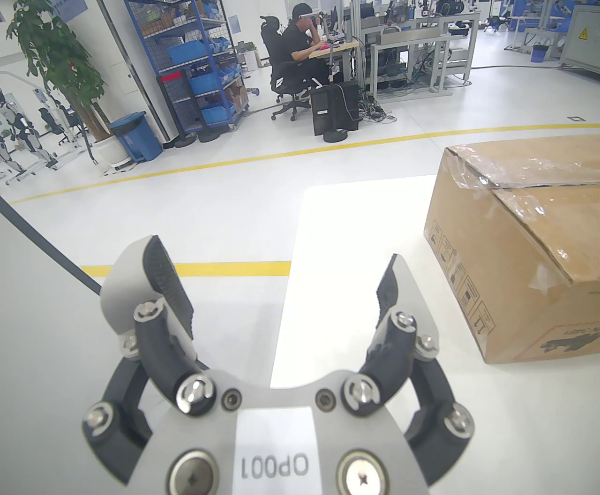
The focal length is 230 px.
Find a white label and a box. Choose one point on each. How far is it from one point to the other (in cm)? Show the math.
White label: pixel (275, 442), depth ≈ 5.2 cm
Box: pixel (513, 224), depth ≈ 19.3 cm
Gap in the image plane ≈ 22.2 cm
Depth gap = 19.3 − 5.2 = 14.1 cm
Straight-line distance = √(gap in the image plane² + depth gap²) = √(22.2² + 14.1²) = 26.3 cm
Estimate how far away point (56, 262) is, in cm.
31.8
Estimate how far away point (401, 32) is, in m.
2.519
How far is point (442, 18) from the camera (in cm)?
241.0
